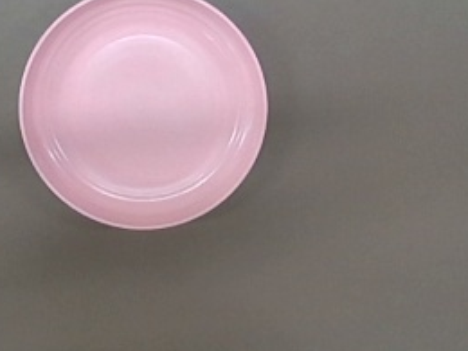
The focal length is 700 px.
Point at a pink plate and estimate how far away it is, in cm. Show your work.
Pixel: (143, 89)
Edges: (20, 107), (267, 107)
Apparent span = 267 - 20 = 247 px
Physical span ≈ 19.7 cm
Depth = focal length · physical span / apparent span = 700 · 19.7 / 247 = 55.8 cm
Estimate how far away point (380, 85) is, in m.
0.589
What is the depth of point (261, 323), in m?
0.627
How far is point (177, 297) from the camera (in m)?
0.617
